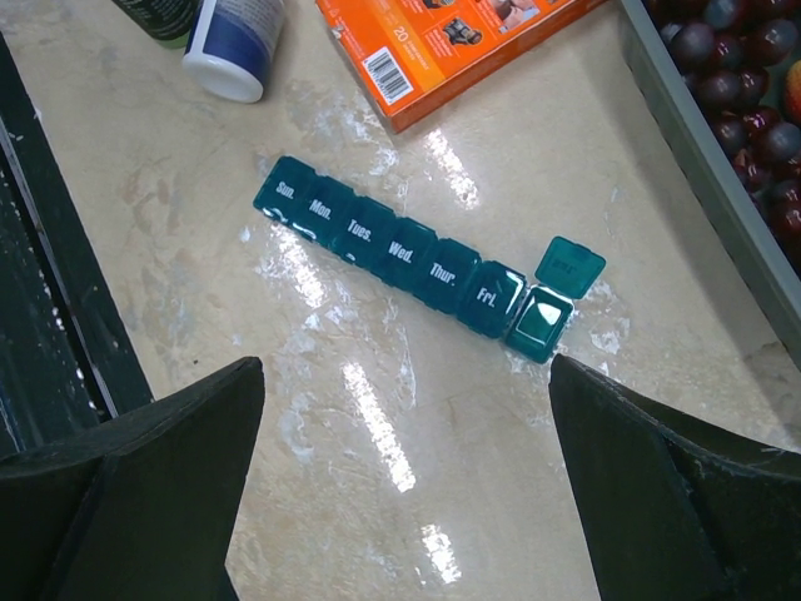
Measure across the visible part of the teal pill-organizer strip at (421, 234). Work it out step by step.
True size: about 19.7 cm
Edges: (277, 163), (571, 309)
Size in the image = sqrt((571 - 277)^2 + (309 - 163)^2) = 328 px
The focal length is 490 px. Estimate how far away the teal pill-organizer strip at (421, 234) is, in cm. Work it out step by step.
Depth = focal length * true size / size in the image = 490 * 19.7 / 328 = 29.4 cm
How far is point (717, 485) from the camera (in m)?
0.07
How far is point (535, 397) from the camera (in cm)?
28.9
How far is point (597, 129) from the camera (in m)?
0.30
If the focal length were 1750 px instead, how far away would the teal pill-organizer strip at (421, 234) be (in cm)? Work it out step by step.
Depth = focal length * true size / size in the image = 1750 * 19.7 / 328 = 105.1 cm
